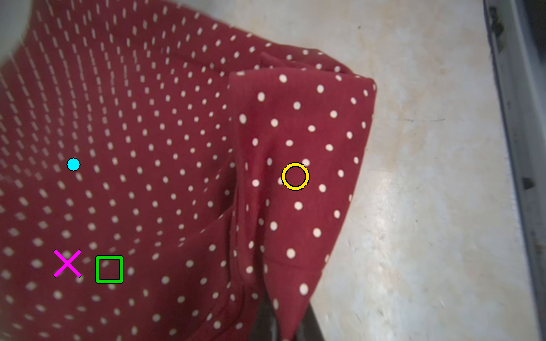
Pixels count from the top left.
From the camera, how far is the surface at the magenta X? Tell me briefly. Roughly 11.6 cm.
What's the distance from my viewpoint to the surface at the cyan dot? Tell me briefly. 13.7 cm or so.
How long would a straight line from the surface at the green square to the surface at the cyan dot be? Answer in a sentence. The distance is about 8.0 cm.
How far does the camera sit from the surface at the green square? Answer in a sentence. That's 11.1 cm.
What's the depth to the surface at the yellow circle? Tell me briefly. Looks like 8.1 cm.
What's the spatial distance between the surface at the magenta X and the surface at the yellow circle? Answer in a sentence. It's about 14.9 cm.
